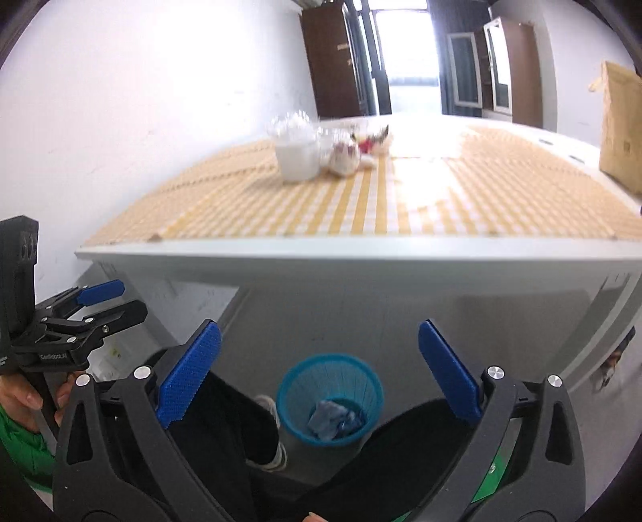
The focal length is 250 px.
1. Please estimate how far the wrapper at pixel x=335, y=418 lies from the point at x=365, y=101.
3.06 metres.
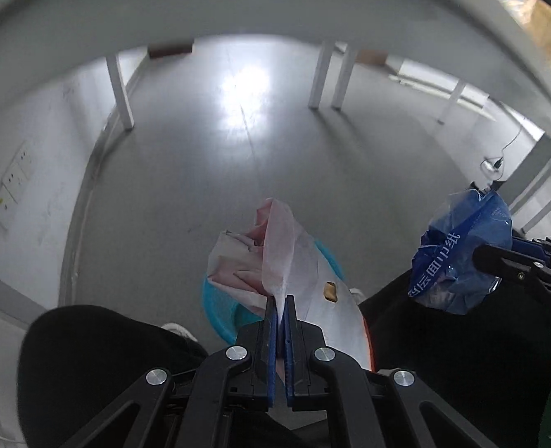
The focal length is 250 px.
2. Please estimate how far the crumpled white paper wrapper at pixel x=275, y=259 lies from the point at x=408, y=247.
0.86 metres.
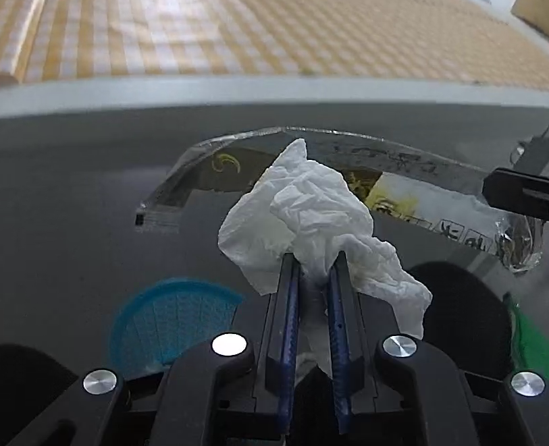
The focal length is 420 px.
3. Please estimate how far the table at pixel x=171, y=119 lies from the crumpled white tissue at pixel x=306, y=213.
0.13 metres.
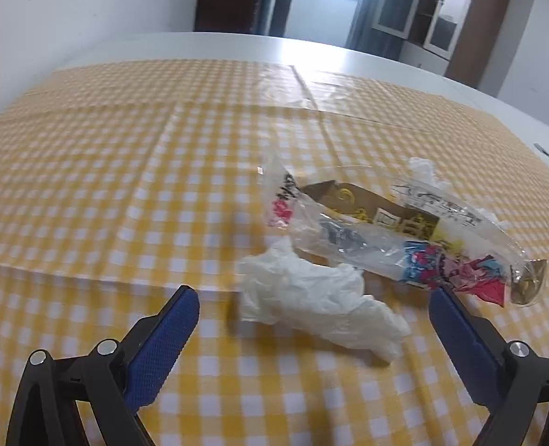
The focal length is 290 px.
4. Please estimate how far the point at x=121, y=24 lies from the point at x=276, y=346.
1.19 metres.
